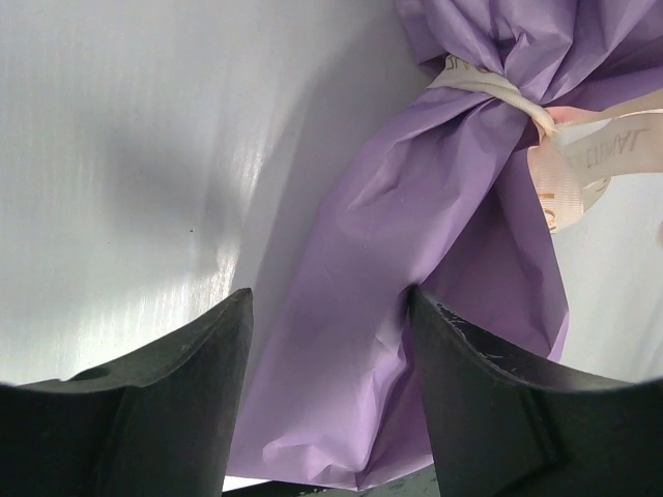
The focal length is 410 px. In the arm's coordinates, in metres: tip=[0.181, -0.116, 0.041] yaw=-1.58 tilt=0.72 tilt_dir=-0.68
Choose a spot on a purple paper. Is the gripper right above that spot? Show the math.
Purple paper: at (435, 186)
Going straight down, the gripper lands at: (314, 287)
Error right in the picture ≈ 0.042 m
Error up in the picture ≈ 0.039 m
Picture right, in the arm's axes = (cos(yaw), sin(yaw)) = (cos(-1.58), sin(-1.58)) = (-0.009, -1.000)
Picture up, in the arm's axes = (-sin(yaw), cos(yaw)) = (1.000, -0.009)
Move = error right × picture right + error up × picture up = 0.042 × (-0.009, -1.000) + 0.039 × (1.000, -0.009) = (0.039, -0.042) m
New position = tip + move = (0.181, -0.116) + (0.039, -0.042) = (0.220, -0.158) m
Distance to move = √(0.039² + (-0.042)²) = 0.057 m
Lined up (within 0.02 m)? 0.057 ≥ 0.02, so no
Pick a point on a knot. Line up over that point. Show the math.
Knot: at (487, 83)
Going straight down, the gripper lands at: (314, 287)
Error right in the picture ≈ 0.062 m
Error up in the picture ≈ 0.076 m
Picture right, in the arm's axes = (cos(yaw), sin(yaw)) = (cos(-1.58), sin(-1.58)) = (-0.009, -1.000)
Picture up, in the arm's axes = (-sin(yaw), cos(yaw)) = (1.000, -0.009)
Move = error right × picture right + error up × picture up = 0.062 × (-0.009, -1.000) + 0.076 × (1.000, -0.009) = (0.075, -0.063) m
New position = tip + move = (0.181, -0.116) + (0.075, -0.063) = (0.256, -0.179) m
Distance to move = √(0.075² + (-0.063)²) = 0.098 m
Already lined up (within 0.02 m)? 0.098 ≥ 0.02, so no
